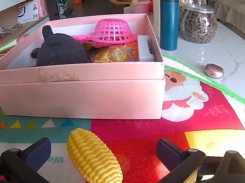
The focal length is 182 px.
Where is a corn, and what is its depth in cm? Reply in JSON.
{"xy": [94, 162], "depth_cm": 11.2}
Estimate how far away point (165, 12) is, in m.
0.52
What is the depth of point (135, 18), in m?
0.30
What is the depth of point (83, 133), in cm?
13.2
